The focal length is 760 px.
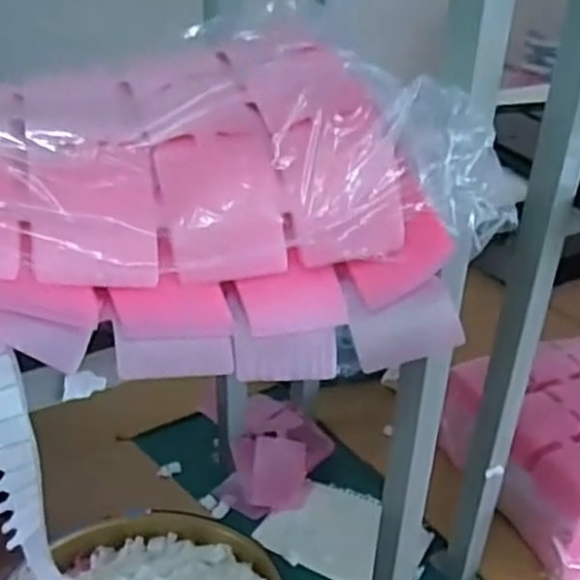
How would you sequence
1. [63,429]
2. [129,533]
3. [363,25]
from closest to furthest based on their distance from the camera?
1. [129,533]
2. [363,25]
3. [63,429]

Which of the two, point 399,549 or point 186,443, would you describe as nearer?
point 399,549

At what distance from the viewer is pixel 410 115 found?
50.5 cm

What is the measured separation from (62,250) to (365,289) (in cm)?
19.9

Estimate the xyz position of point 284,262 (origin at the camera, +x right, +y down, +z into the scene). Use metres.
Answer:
(-0.004, -0.017, 0.504)

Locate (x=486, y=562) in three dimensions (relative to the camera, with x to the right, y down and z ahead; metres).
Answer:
(0.231, 0.320, 0.863)

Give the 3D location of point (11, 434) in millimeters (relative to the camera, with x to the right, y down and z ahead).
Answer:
(-166, 86, 445)

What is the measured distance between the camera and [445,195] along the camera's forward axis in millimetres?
510

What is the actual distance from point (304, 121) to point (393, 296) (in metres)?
0.134

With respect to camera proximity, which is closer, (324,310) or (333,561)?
(324,310)

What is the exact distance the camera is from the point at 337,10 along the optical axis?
35.98 inches

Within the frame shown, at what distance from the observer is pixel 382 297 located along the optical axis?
517mm

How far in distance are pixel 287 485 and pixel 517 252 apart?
0.452 metres

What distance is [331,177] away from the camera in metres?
0.503

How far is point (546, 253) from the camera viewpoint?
2.179 feet

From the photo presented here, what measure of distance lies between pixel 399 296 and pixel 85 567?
1.726 ft

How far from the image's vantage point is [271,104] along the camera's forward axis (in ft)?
1.823

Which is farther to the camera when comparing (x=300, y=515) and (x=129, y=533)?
(x=300, y=515)

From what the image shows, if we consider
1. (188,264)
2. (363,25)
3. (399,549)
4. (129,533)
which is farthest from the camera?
(363,25)

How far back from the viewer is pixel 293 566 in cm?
88.0

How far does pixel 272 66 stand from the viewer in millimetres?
589

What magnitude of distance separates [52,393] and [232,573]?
0.439m

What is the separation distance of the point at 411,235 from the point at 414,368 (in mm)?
142
